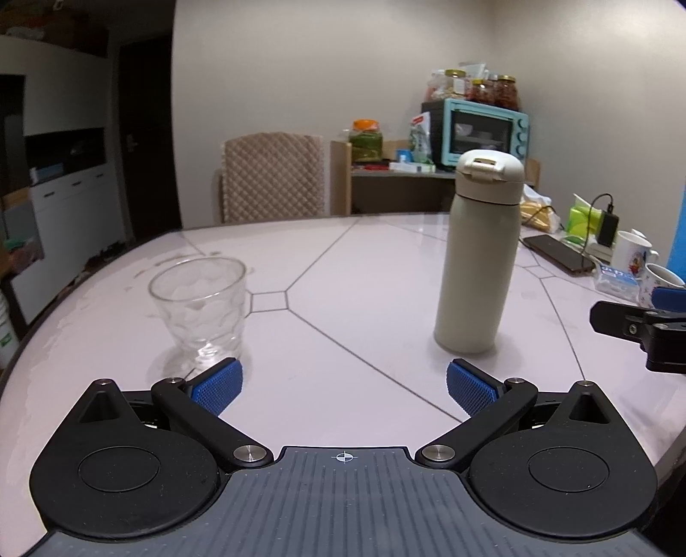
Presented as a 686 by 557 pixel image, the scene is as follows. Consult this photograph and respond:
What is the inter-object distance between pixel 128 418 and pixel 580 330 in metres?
0.444

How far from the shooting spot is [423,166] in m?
1.164

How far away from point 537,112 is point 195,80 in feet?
5.063

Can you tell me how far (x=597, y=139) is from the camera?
828mm

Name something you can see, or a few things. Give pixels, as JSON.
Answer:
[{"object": "clear empty glass", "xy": [199, 306]}]

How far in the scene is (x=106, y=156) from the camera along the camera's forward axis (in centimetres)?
222.9

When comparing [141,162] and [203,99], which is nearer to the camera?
[203,99]

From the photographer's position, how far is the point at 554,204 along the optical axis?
3.744 ft

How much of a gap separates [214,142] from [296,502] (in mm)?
1509

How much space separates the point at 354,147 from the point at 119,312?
1154mm

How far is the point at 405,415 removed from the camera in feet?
0.788

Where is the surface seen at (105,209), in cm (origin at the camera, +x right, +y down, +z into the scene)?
(-215.5, -66.7, 226.6)

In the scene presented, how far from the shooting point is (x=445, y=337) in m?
0.310

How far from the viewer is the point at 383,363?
0.975ft

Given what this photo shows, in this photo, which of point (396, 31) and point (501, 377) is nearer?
point (501, 377)

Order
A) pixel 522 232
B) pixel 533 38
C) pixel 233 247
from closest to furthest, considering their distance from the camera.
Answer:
pixel 233 247 → pixel 522 232 → pixel 533 38

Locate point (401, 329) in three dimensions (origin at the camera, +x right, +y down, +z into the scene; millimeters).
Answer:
(63, 51, 347)

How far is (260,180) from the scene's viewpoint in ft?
4.089
